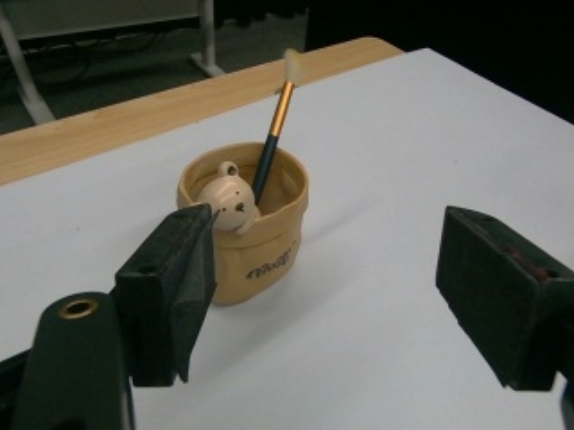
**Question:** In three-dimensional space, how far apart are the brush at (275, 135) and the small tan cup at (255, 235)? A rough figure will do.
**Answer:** 0.07 m

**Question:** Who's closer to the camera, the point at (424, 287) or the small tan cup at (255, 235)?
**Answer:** the small tan cup at (255, 235)

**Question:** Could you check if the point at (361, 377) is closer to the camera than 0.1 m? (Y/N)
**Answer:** N

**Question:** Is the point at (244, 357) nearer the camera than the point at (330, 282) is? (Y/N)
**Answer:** Y

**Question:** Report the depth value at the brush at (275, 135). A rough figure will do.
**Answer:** 0.24 m

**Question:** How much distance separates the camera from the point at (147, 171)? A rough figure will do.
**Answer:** 0.34 m

